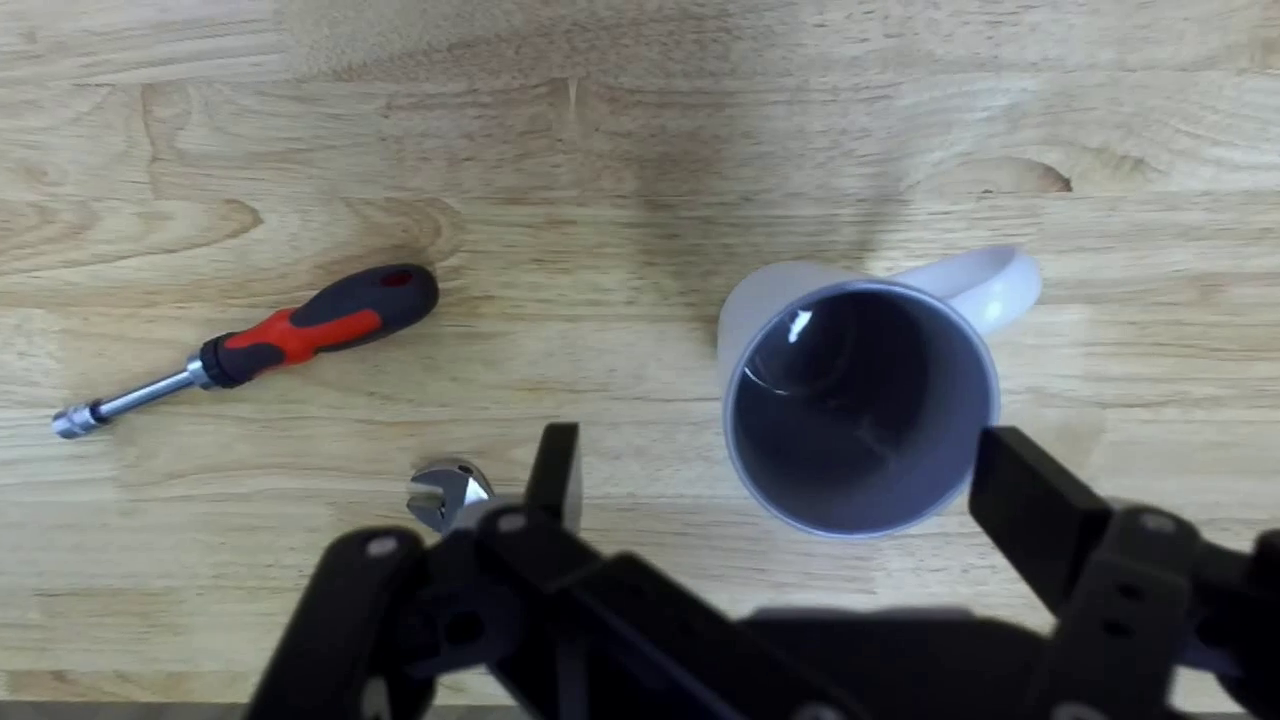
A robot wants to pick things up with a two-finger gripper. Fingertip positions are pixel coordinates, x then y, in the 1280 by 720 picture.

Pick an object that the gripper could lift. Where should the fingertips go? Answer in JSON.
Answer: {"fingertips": [[225, 308], [269, 396]]}

